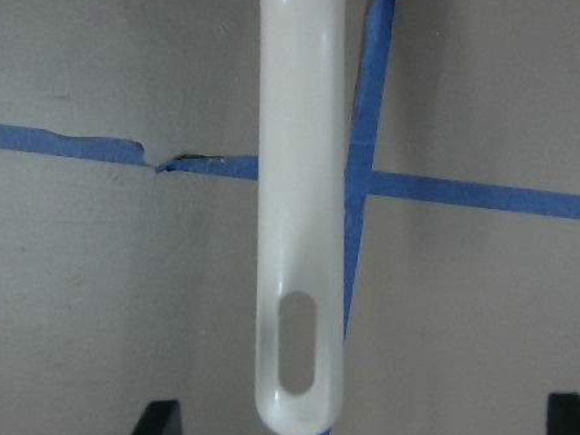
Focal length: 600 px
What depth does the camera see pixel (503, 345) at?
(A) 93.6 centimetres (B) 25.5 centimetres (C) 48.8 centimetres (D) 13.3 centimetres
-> (B) 25.5 centimetres
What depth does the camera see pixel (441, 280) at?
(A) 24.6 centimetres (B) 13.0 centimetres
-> (A) 24.6 centimetres
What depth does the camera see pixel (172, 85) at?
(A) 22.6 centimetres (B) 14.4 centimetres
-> (A) 22.6 centimetres
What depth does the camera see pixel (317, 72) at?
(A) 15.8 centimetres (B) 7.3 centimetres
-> (A) 15.8 centimetres
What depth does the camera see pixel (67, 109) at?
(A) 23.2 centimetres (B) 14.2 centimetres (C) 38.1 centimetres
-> (A) 23.2 centimetres
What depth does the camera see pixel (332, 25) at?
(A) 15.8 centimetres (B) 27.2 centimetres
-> (A) 15.8 centimetres
